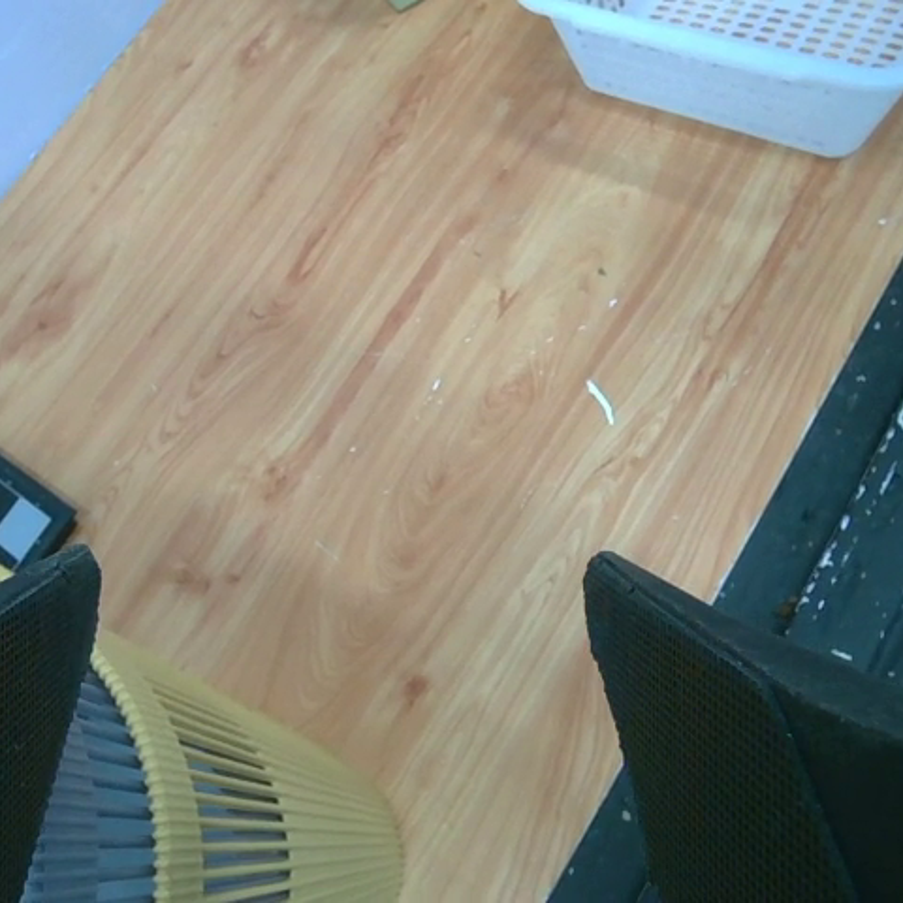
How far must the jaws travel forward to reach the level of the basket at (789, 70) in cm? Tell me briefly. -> 36.1 centimetres along the approach axis.
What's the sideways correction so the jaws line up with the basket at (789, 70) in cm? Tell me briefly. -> Roughly 23.5 centimetres right.
